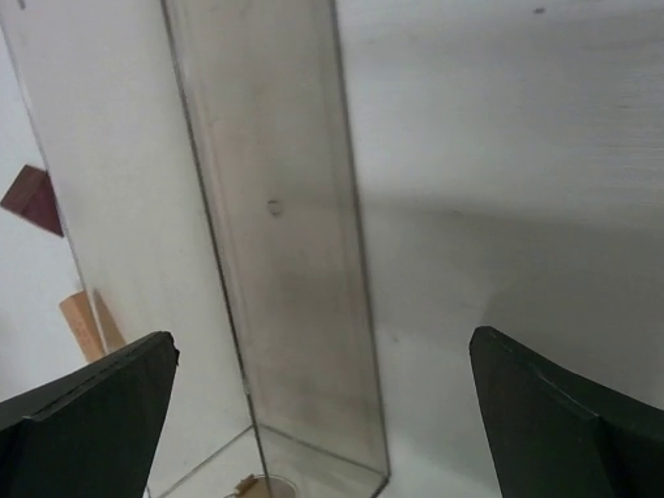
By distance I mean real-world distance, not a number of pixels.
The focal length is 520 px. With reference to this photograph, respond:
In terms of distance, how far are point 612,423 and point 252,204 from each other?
0.152 metres

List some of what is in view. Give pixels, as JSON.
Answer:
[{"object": "clear plastic box", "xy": [274, 206]}]

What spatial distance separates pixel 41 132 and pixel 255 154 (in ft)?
0.540

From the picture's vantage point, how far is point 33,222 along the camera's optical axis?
12.00 inches

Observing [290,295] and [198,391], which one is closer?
[290,295]

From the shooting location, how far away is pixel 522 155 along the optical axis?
13.6cm

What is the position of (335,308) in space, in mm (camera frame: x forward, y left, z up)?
(192, -2, -22)

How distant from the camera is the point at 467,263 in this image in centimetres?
15.6

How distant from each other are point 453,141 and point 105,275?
0.228 meters

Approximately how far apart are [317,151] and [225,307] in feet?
0.308

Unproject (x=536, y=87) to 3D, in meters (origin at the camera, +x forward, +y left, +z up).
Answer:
(0.129, -0.051, 0.040)

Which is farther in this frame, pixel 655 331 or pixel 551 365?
pixel 655 331

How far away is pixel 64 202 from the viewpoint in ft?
0.976

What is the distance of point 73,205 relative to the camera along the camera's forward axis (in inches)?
11.50

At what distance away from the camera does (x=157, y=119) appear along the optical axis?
221 mm

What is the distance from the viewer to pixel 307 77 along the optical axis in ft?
0.554

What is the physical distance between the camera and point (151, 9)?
201mm

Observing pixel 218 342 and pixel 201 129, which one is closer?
pixel 201 129
